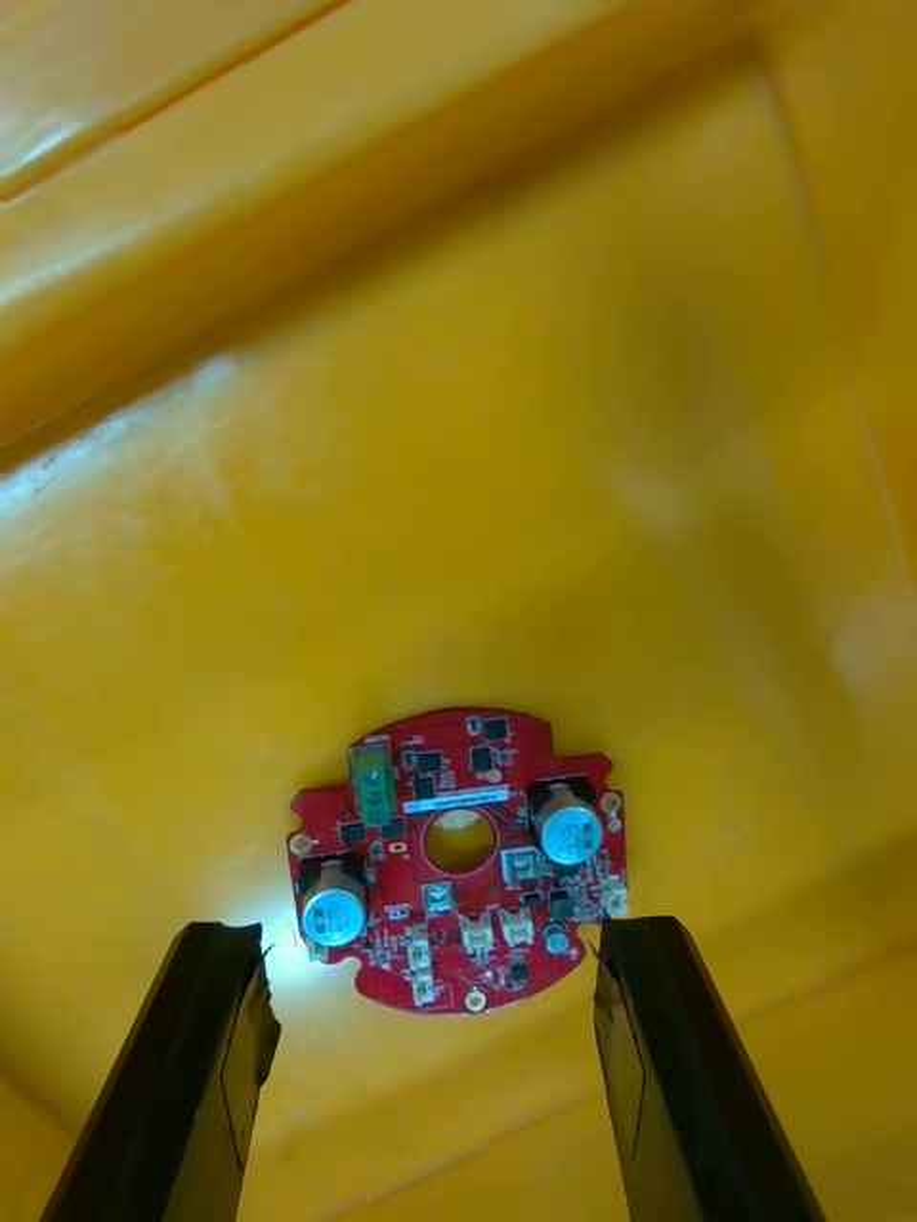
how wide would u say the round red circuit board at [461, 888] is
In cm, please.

9 cm

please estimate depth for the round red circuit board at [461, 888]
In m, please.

0.21 m

